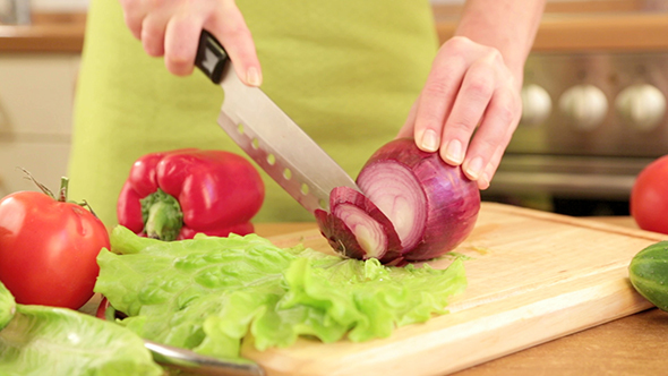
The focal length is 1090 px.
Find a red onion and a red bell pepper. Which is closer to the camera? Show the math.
Red onion: at (402, 207), depth ≈ 65.3 cm
Red bell pepper: at (190, 195), depth ≈ 74.0 cm
Compare the depths: 65.3 < 74.0
Closer: red onion
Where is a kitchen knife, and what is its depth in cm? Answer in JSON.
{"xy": [270, 133], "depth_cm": 70.3}
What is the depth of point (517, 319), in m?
0.562
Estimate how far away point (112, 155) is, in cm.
88.9
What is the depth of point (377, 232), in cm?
63.7
